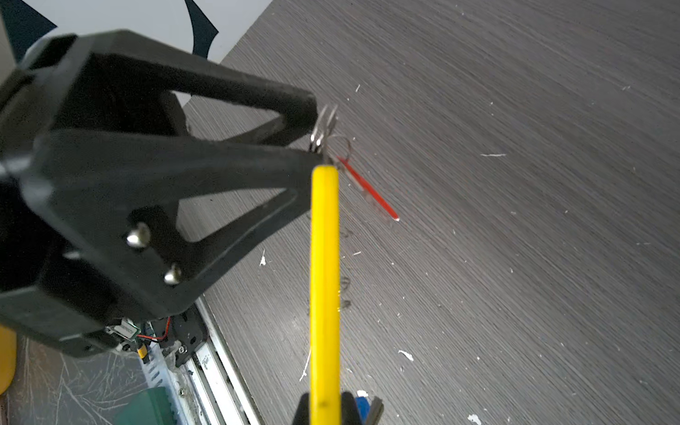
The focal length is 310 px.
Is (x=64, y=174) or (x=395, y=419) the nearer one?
(x=64, y=174)

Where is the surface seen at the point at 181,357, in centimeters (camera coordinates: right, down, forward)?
(-20.9, 17.8, 38.7)

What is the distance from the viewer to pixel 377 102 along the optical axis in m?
0.40

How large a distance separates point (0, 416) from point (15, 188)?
0.71 m

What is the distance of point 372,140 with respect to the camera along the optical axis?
390 mm

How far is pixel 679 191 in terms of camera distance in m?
0.28

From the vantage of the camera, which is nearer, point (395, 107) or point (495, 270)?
point (495, 270)

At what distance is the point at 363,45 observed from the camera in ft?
1.43

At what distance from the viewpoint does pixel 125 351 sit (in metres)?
0.43

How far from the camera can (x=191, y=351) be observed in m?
0.39

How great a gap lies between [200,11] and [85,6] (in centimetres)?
16.2

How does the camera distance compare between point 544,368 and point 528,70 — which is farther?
point 528,70

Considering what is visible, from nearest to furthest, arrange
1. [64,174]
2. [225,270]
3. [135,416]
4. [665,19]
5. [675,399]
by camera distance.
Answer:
1. [64,174]
2. [225,270]
3. [675,399]
4. [665,19]
5. [135,416]

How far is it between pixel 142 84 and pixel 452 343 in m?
0.31

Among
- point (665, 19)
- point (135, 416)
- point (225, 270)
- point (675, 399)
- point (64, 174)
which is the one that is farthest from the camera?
point (135, 416)

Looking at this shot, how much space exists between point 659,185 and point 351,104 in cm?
31.3

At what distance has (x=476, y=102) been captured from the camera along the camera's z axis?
0.36 meters

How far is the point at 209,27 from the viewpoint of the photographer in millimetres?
560

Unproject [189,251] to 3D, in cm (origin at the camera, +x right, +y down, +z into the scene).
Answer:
(-5.7, 1.4, 11.4)

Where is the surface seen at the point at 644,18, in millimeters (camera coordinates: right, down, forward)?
(293, -173, 325)

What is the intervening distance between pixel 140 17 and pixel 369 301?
531 millimetres

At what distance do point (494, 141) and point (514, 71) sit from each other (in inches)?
3.10

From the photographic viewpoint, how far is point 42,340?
9.6cm
